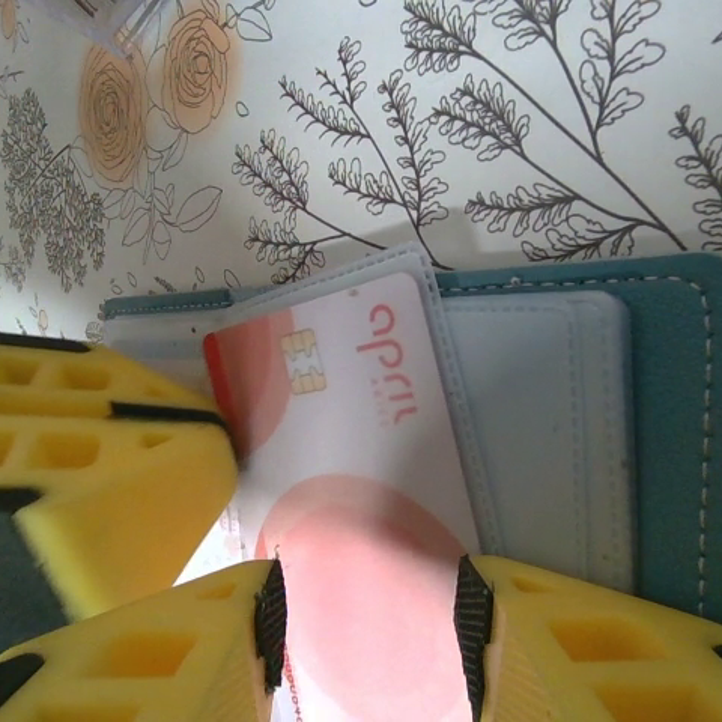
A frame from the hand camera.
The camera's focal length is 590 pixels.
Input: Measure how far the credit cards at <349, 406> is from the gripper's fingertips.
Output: 29 mm
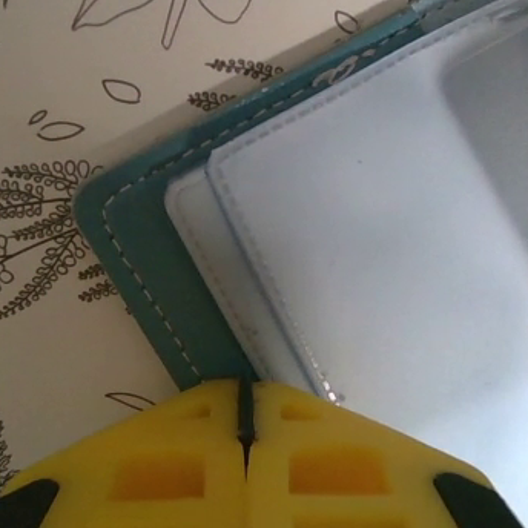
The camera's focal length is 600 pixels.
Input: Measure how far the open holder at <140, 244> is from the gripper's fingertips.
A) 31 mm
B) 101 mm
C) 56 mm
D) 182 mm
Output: A
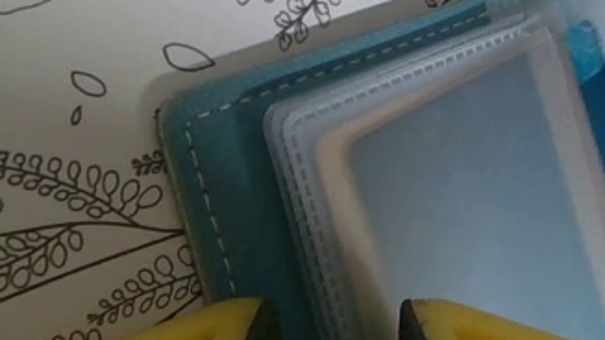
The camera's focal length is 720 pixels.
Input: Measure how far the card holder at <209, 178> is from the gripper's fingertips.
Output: 26 mm
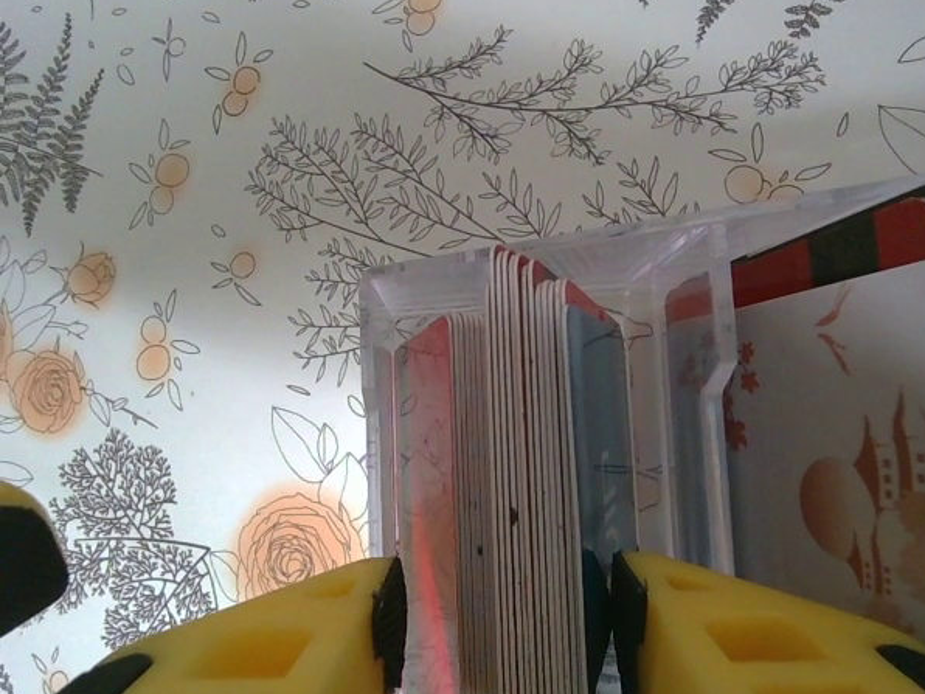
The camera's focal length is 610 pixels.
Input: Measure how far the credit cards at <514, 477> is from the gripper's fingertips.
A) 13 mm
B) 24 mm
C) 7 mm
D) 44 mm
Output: B
